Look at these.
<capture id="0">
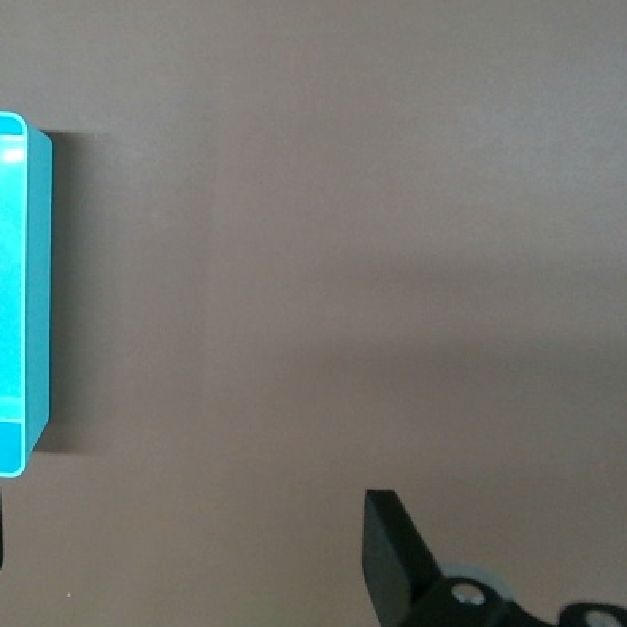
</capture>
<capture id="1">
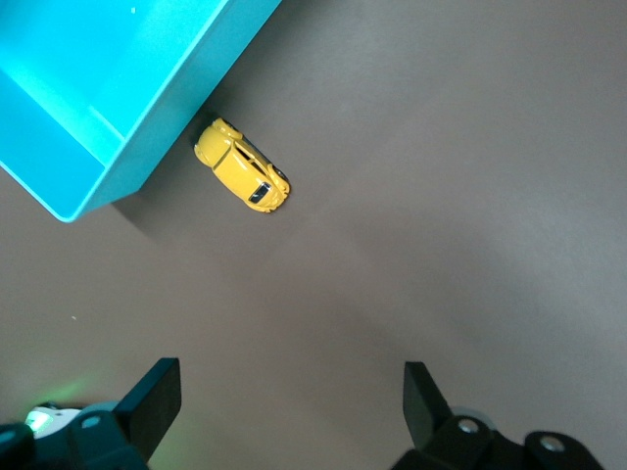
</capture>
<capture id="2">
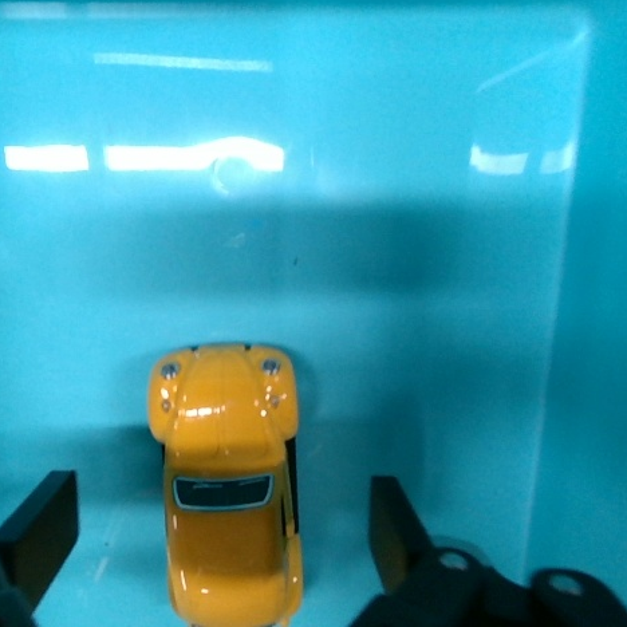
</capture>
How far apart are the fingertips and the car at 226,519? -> 0.6 cm
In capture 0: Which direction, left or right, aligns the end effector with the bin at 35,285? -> Left
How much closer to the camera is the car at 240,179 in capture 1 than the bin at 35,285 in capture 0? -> 20.3 cm
